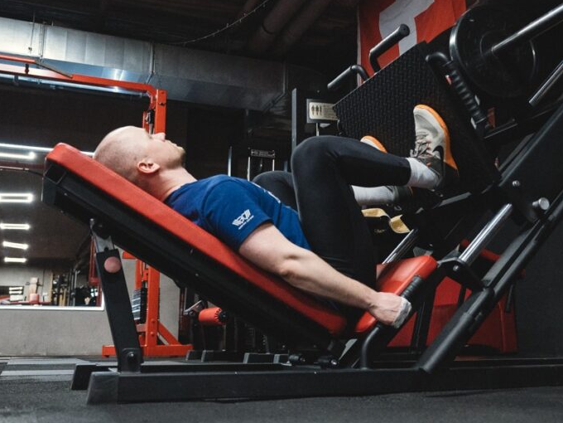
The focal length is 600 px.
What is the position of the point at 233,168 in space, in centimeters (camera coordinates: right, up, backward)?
(-50, 45, -636)

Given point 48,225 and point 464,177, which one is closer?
point 464,177

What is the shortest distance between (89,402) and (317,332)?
59cm

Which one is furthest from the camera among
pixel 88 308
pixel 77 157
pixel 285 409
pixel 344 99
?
pixel 88 308

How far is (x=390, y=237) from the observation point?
8.08ft

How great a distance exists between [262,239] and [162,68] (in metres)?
4.64

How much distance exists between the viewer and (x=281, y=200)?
203cm

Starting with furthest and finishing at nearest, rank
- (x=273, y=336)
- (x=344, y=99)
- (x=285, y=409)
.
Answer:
1. (x=344, y=99)
2. (x=273, y=336)
3. (x=285, y=409)

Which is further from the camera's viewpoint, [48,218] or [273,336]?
[48,218]

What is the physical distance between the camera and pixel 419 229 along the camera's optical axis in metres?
2.06

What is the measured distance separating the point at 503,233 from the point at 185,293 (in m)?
2.97

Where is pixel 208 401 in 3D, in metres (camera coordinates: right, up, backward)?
(-0.16, -0.42, -1.38)

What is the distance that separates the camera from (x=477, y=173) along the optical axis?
5.97 ft

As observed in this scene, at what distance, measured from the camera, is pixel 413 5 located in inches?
166

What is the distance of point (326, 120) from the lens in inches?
165

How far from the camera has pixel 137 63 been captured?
5700mm

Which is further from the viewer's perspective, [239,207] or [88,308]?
[88,308]

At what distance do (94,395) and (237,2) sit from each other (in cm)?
501

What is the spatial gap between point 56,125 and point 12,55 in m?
1.54

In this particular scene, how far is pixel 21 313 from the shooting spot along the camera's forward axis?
19.2 ft

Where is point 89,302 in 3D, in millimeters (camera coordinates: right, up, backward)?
(-1975, -931, -6420)

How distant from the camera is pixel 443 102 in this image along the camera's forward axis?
177 centimetres

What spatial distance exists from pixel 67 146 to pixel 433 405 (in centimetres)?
104
